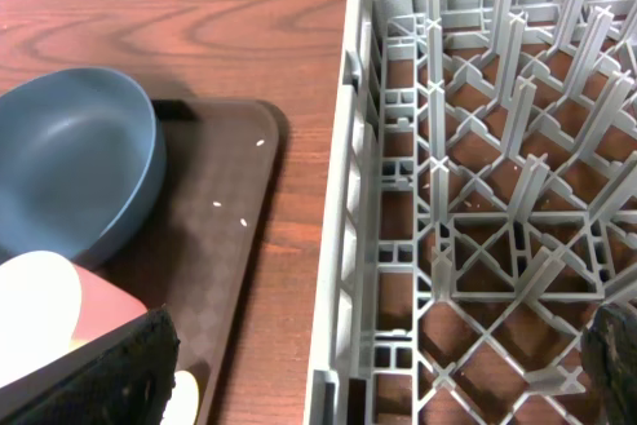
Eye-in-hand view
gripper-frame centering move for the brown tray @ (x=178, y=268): 15.2 centimeters left, then 11.7 centimeters down
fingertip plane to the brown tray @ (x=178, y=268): 19.6 centimeters
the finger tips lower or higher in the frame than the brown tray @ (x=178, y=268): lower
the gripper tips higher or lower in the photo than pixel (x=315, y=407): higher
